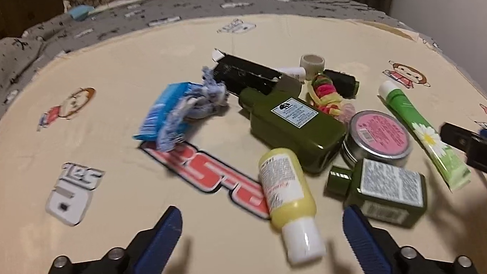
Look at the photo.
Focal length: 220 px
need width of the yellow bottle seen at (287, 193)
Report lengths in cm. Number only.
3.1
